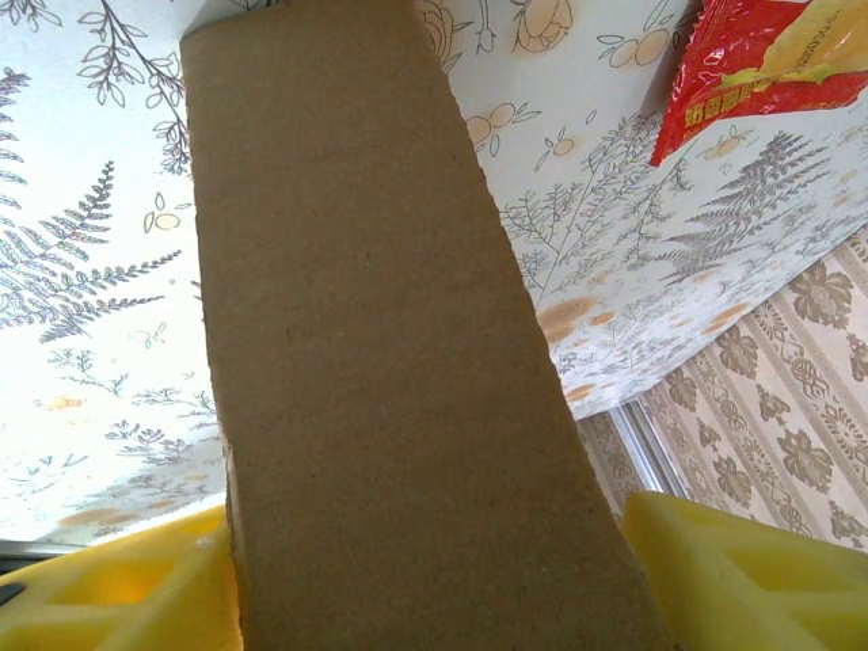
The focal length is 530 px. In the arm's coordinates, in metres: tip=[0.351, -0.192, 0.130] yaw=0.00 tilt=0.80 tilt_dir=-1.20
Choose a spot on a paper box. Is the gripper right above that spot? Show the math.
Paper box: pixel (421, 507)
Going straight down, the gripper lands at: (284, 79)
Gap right in the image: about -0.003 m
Gap up in the image: about 0.025 m (measured in the arm's xy plane; from this camera angle, the point appears below the landing spot)
Image right, in the arm's axes = (cos(yaw), sin(yaw)) = (cos(0.00), sin(0.00)) = (1.000, 0.000)
Image up, in the arm's axes = (-sin(yaw), cos(yaw)) = (0.000, 1.000)
Move = gap right * image right + gap up * image up = -0.003 * (1.000, 0.000) + 0.025 * (0.000, 1.000) = (-0.003, 0.025) m
Goal = tip + move = (0.351, -0.192) + (-0.003, 0.025) = (0.348, -0.167) m
Length of the move = sqrt((-0.003)^2 + 0.025^2) = 0.025 m
Lined up (within 0.02 m)? 0.025 >= 0.02, so no
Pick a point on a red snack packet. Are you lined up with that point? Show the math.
Red snack packet: pixel (761, 57)
Going straight down, the gripper lands at: (284, 79)
Gap right in the image: about 0.143 m
Gap up in the image: about -0.023 m (measured in the arm's xy plane; from this camera angle, the point appears above the landing spot)
Image right, in the arm's axes = (cos(yaw), sin(yaw)) = (cos(0.00), sin(0.00)) = (1.000, 0.000)
Image up, in the arm's axes = (-sin(yaw), cos(yaw)) = (0.000, 1.000)
Move = gap right * image right + gap up * image up = 0.143 * (1.000, 0.000) + (-0.023) * (0.000, 1.000) = (0.143, -0.023) m
Goal = tip + move = (0.351, -0.192) + (0.143, -0.023) = (0.494, -0.215) m
Length of the move = sqrt(0.143^2 + (-0.023)^2) = 0.145 m
Lined up (within 0.02 m)? 0.145 >= 0.02, so no
